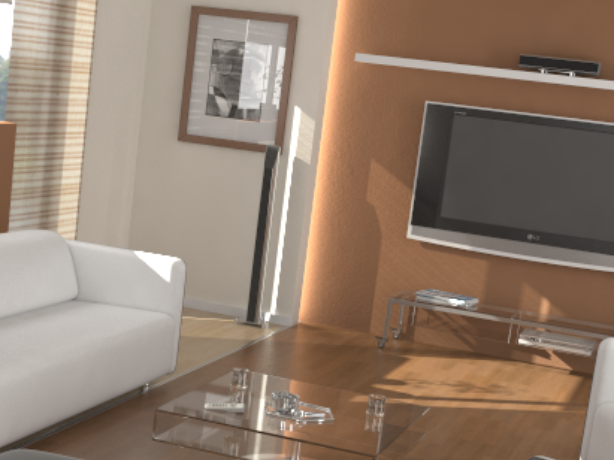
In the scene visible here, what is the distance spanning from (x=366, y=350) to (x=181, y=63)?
2284 mm

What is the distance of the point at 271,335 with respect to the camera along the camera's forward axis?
8.35 meters

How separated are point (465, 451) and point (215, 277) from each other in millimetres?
3094

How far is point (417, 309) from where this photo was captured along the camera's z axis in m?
8.74

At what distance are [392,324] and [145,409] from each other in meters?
2.90

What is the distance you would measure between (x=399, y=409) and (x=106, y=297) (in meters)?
1.90

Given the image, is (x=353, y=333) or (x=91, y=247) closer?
(x=91, y=247)

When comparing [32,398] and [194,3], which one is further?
[194,3]

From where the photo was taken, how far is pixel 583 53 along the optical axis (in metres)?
8.30

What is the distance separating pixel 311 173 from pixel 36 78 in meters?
2.01

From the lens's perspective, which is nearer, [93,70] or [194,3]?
[93,70]

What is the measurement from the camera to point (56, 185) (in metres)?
7.92

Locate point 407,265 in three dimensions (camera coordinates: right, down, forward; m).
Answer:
(0.65, 0.23, 8.73)

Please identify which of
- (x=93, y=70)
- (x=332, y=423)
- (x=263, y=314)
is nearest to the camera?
(x=332, y=423)

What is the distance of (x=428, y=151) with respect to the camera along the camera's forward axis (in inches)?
336

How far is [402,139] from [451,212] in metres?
0.59

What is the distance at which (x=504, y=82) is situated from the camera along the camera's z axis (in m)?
8.46

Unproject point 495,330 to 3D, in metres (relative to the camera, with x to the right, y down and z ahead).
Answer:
(1.19, 0.64, 8.47)

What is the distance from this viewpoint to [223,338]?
8.09m

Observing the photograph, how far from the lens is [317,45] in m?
8.55

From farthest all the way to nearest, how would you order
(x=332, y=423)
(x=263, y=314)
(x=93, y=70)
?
(x=263, y=314), (x=93, y=70), (x=332, y=423)

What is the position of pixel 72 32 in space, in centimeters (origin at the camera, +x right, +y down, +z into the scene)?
(-139, -116, 786)

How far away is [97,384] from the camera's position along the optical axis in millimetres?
5877
